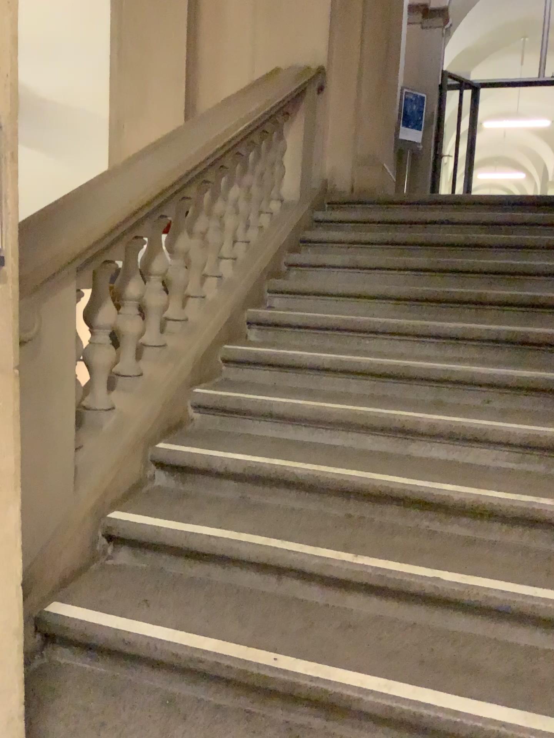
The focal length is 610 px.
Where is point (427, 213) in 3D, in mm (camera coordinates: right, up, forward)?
(993, 1025, 4098)

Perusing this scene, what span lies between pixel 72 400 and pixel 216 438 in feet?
2.36

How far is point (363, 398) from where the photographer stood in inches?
100.0

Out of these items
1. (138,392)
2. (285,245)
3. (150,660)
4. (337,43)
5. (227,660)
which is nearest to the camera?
(227,660)

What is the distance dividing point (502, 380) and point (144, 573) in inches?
62.3

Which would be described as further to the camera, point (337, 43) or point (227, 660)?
point (337, 43)

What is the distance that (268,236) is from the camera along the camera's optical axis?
3707 mm

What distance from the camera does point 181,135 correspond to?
9.38ft

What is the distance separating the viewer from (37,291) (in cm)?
172

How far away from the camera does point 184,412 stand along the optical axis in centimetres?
258

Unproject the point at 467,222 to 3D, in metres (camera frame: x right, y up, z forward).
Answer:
(1.20, 0.92, 3.89)

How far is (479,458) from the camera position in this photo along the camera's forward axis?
2.23 meters

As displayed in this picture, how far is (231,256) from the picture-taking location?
3.26 m

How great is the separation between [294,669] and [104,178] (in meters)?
1.86

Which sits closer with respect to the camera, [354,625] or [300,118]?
[354,625]

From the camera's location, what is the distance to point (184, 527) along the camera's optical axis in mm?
1954

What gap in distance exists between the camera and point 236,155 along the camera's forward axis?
3.16m

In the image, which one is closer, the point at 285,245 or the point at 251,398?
the point at 251,398

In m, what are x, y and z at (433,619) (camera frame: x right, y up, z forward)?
(0.44, -0.72, 1.75)

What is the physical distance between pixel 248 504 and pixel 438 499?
65cm

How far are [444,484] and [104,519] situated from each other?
44.7 inches

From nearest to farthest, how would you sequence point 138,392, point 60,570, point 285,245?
point 60,570 < point 138,392 < point 285,245

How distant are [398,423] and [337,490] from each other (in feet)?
1.37
